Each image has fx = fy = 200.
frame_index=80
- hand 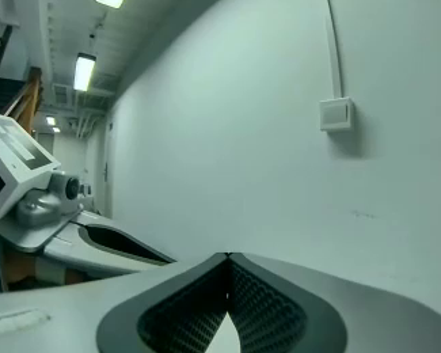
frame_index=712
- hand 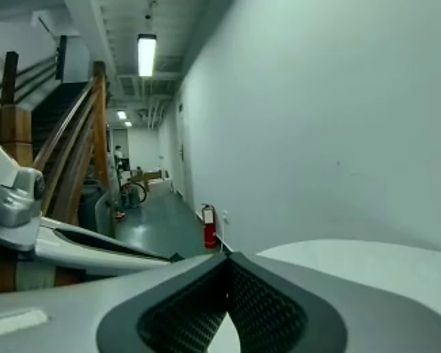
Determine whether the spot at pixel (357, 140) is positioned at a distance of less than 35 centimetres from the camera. no
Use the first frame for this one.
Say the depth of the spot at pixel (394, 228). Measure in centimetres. 40.1
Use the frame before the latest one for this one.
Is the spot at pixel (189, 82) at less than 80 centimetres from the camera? no
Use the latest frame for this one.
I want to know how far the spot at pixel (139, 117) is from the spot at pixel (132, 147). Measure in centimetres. 68.5
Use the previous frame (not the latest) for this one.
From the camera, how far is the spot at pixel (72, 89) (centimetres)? 303.2
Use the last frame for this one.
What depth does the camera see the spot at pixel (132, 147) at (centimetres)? 436.0
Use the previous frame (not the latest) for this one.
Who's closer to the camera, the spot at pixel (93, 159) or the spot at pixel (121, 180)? spot at pixel (121, 180)
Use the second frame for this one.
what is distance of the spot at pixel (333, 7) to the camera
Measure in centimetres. 52.8
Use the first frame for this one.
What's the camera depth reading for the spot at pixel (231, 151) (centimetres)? 85.9
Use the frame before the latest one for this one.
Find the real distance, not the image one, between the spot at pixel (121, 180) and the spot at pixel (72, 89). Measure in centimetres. 218.2
